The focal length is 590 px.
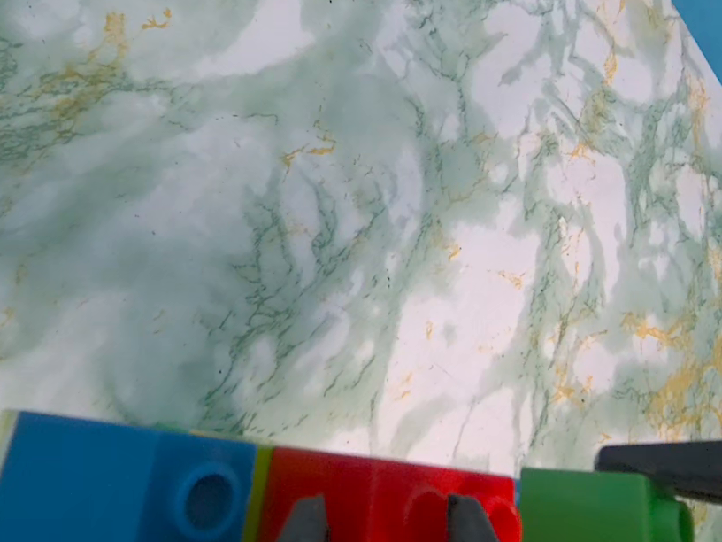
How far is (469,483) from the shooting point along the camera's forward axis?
4.36 inches

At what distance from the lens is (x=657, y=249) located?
14.53 inches

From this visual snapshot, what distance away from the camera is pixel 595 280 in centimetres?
33.4

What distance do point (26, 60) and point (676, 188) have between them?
1.246 ft

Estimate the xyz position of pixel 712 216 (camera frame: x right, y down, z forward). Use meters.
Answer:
(0.247, -0.038, 0.411)

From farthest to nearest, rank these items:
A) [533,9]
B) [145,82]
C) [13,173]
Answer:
[533,9]
[145,82]
[13,173]

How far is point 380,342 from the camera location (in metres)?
0.256

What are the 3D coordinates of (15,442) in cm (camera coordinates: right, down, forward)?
(-5.5, 2.5, 9.9)

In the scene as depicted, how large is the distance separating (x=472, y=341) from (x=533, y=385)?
0.042 meters

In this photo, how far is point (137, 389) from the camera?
0.204 metres

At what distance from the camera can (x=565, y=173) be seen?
13.14 inches

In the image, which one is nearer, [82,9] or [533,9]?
[82,9]

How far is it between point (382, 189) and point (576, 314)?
0.132 m

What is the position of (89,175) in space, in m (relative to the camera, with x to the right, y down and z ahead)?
(-0.092, -0.032, 0.203)

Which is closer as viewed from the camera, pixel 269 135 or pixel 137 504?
pixel 137 504

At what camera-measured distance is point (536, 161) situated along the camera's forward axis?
323mm

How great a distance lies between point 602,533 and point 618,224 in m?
0.264

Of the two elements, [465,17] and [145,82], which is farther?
[465,17]

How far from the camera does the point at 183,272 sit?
0.216 m

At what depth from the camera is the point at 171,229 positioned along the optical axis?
21.5 centimetres

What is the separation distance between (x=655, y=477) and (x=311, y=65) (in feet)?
0.648

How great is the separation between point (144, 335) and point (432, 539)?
136 mm

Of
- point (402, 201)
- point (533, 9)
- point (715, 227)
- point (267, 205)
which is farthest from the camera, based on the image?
point (715, 227)
